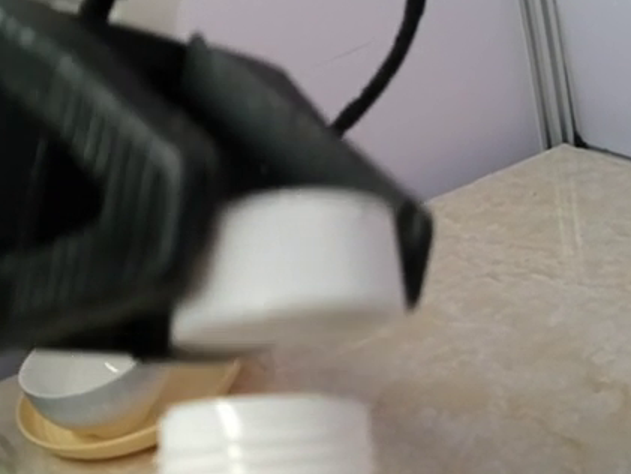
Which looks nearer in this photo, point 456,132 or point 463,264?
point 463,264

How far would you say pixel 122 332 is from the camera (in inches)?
5.89

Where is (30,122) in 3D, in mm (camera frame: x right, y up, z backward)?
(-48, 20, -123)

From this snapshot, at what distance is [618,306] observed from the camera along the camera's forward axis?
0.567 metres

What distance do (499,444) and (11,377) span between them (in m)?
0.514

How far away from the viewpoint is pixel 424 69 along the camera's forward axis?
0.860 meters

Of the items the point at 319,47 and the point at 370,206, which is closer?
the point at 370,206

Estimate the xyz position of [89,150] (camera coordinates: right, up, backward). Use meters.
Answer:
(-0.028, 0.011, -0.093)

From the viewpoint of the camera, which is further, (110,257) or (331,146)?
(331,146)

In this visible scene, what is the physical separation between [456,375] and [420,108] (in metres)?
0.411

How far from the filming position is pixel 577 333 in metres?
0.548

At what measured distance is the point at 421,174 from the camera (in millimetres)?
895

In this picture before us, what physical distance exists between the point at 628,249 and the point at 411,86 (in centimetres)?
32.6

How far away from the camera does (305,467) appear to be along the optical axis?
0.249 feet

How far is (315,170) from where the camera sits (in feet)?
0.396

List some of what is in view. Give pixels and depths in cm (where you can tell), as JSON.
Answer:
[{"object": "white bowl", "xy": [89, 387]}, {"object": "white cap", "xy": [305, 281], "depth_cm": 8.1}]

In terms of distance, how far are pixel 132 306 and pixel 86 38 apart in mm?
44

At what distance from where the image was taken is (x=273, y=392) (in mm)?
580
